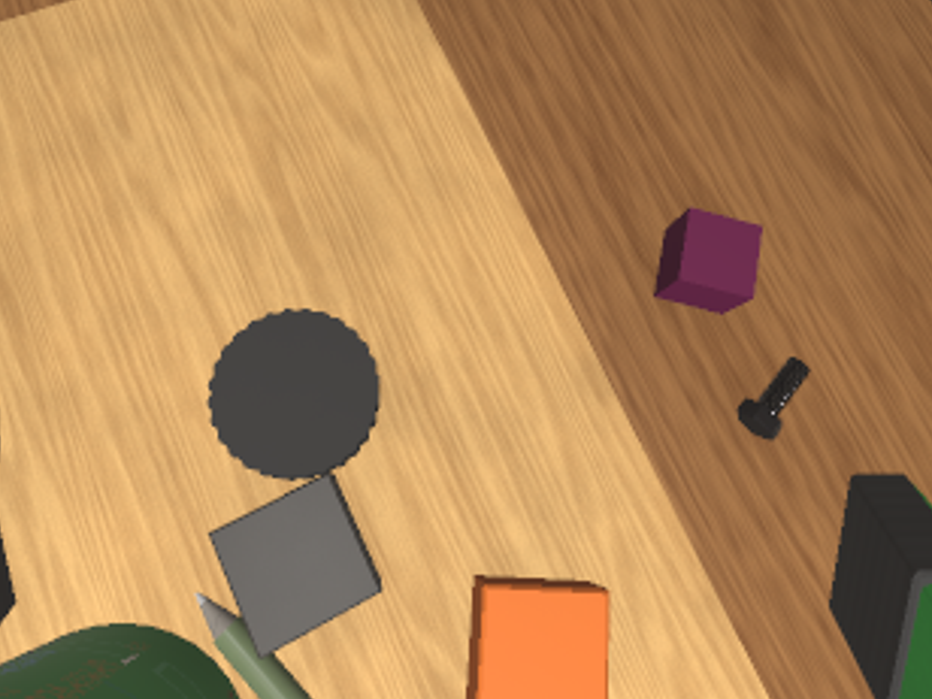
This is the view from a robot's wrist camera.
[request] tool tip to the block located at (537, 697), in tool frame
(A) right by 2.0 cm; up by 10.3 cm; forward by 6.9 cm
(B) right by 2.0 cm; down by 10.3 cm; forward by 6.9 cm
[reply] (B)
[request] to point at the cube located at (295, 564) how must the gripper move in left right and up down
(A) left by 3.9 cm; down by 6.9 cm
(B) right by 3.9 cm; up by 6.9 cm
(C) left by 3.9 cm; up by 6.9 cm
(D) right by 3.9 cm; down by 6.9 cm
[reply] (A)
[request] Measure the gap from the fingertips to the cap located at (295, 394).
(A) 12.1 cm
(B) 23.4 cm
[reply] (A)
[request] How far does the arm still need to advance before the fingertips are even with the bolt located at (773, 400)?
(A) 4.4 cm
(B) 9.3 cm
(C) 6.4 cm
(D) 13.6 cm
[reply] (D)
[request] Distance from the end of the fingers to the cube located at (709, 261), please.
(A) 25.6 cm
(B) 16.4 cm
(C) 40.0 cm
[reply] (B)
[request] Measured only along the gripper's pointing direction, how far away from the fingertips is the cube located at (295, 564)?
(A) 12.9 cm
(B) 22.0 cm
(C) 37.6 cm
(D) 7.5 cm
[reply] (D)
[request] How far forward must the end effector still travel before its fingertips draw level with the point at (767, 237)?
(A) 17.7 cm
(B) 29.7 cm
[reply] (A)
[request] How far must the end effector move forward until its tips are level with the point at (667, 316)?
(A) 8.5 cm
(B) 15.6 cm
[reply] (B)
